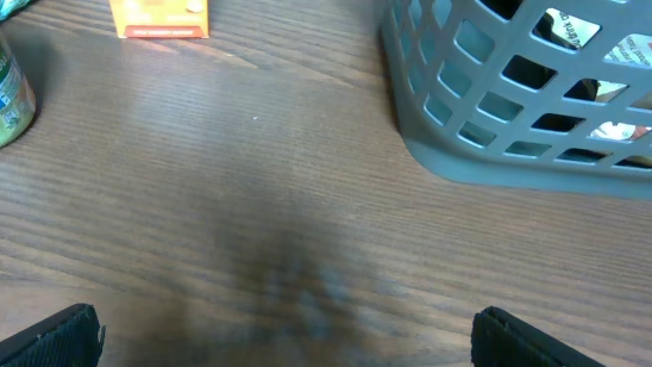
From the camera's view, relative to the orange Redoxon box near (158, 2), the container near (511, 118) is on the right.
The vertical direction in the image that takes the gripper away from the orange Redoxon box near (158, 2) is down.
